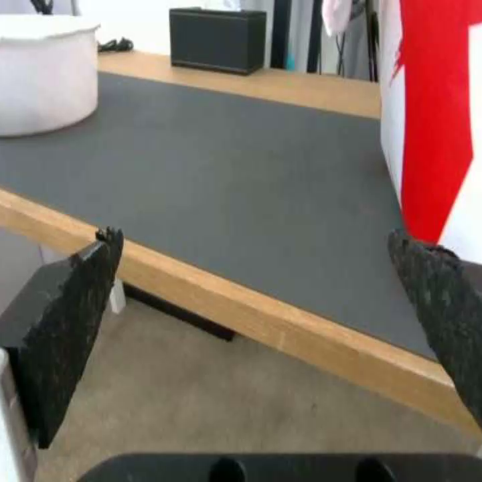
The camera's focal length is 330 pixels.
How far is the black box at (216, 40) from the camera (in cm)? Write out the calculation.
True size ~ 22.6 cm
Edge pixels: (171, 39), (264, 43)
Size in pixels = sqrt((264 - 171)**2 + (43 - 39)**2) = 93 px
Distance from the camera = focal length * true size / size in pixels = 330 * 22.6 / 93 = 80.2 cm
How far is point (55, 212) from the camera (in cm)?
32.9
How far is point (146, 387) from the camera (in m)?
1.157
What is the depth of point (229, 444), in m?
1.021
